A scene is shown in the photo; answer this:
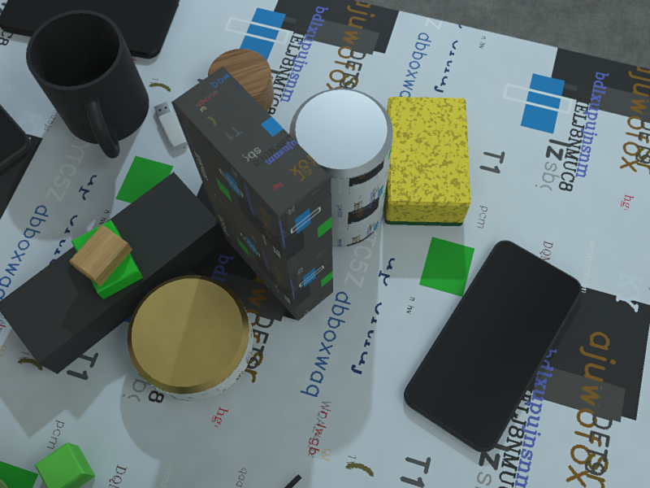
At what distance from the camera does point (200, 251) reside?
0.53 meters

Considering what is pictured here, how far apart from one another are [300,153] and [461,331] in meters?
0.21

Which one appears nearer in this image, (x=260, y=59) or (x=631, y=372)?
(x=631, y=372)

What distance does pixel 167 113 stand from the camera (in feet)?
1.91

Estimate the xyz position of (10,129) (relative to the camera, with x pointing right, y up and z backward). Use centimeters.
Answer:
(-26.0, 9.4, -57.9)

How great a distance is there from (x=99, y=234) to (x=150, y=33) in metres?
0.22

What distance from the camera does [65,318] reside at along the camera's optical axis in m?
0.49

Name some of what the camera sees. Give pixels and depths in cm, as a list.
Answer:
- mug (81, 61): 58.4 cm
- phone (492, 346): 50.4 cm

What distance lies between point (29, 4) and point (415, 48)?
0.35 metres

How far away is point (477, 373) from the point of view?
1.630ft

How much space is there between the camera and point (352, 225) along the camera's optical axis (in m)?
0.50

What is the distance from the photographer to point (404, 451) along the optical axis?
1.593 ft

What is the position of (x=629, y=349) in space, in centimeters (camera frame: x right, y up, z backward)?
(22.1, -7.6, -51.0)

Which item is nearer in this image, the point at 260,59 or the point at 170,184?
the point at 170,184

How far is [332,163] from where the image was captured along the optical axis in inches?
17.06

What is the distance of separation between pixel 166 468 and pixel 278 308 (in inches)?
5.35

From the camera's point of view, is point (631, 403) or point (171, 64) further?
point (171, 64)

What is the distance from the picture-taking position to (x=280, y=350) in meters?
0.51
